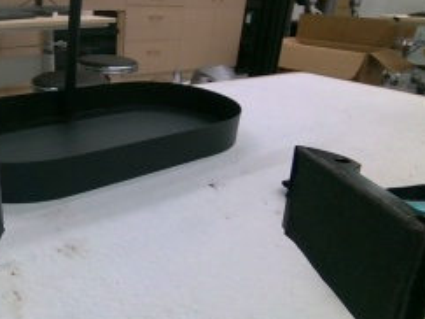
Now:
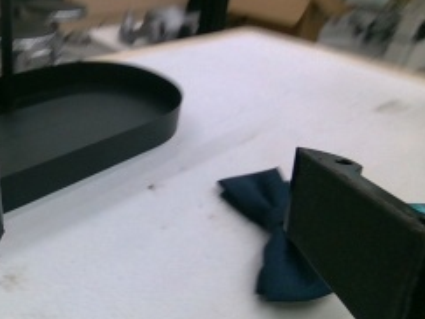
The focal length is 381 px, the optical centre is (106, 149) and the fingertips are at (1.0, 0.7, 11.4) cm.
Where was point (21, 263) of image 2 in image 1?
[82, 237]
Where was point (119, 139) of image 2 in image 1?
[175, 140]
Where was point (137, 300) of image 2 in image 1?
[203, 276]
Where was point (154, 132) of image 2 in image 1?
[211, 138]
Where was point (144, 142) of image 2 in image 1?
[202, 148]
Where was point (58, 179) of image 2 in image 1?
[117, 173]
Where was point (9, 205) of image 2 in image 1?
[70, 189]
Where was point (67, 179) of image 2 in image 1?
[126, 174]
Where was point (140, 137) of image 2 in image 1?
[197, 142]
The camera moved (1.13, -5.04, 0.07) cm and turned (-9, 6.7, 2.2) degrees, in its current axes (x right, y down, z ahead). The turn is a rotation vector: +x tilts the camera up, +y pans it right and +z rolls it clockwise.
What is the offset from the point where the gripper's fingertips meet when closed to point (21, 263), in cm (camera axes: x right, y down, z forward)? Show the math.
In image 1: (82, 237)
Lens distortion: small
With the camera's turn undone = (82, 237) rotated by (9, -6.7, -2.2) degrees = (40, 178)
Parallax in y = 178 − 263 = -85 px
Pixels from centre = 178 − 149 = 29 px
Depth = (focal length × move down − pixels from centre × move ahead) / parallax = (381 × (-5.04) − 29 × 0.07) / (-85) = (-1920.24 − 2.03) / (-85) = -1922.27 / (-85) = 22.6 cm
Right of the camera = (x − centre x) × depth / focal length = (21 − 106) × 22.6 / 381 = -5.0 cm
Down from the camera = (y − centre y) × depth / focal length = (263 − 149) × 22.6 / 381 = 6.8 cm
Offset = (right, down, depth) − fingertips = (-5.0, 6.8, 22.6) − (1.0, 0.7, 11.4) = (-6.0, 6.1, 11.2) cm
Between the fingers? no
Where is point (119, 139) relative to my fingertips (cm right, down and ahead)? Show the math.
In image 1: (175, 140)
Lens distortion: small
With the camera's turn undone = (175, 140) rotated by (9, -6.7, -2.2) degrees = (129, 78)
Parallax in y = 78 − 139 = -61 px
Pixels from centre = 78 − 149 = -71 px
Depth = (focal length × move down − pixels from centre × move ahead) / parallax = (381 × (-5.04) − (-71) × 0.07) / (-61) = (-1920.24 − (-4.97)) / (-61) = -1915.27 / (-61) = 31.4 cm
Right of the camera = (x − centre x) × depth / focal length = (119 − 106) × 31.4 / 381 = 1.1 cm
Down from the camera = (y − centre y) × depth / focal length = (139 − 149) × 31.4 / 381 = -0.8 cm
Offset = (right, down, depth) − fingertips = (1.1, -0.8, 31.4) − (1.0, 0.7, 11.4) = (0.1, -1.5, 20.0) cm
Between the fingers? no
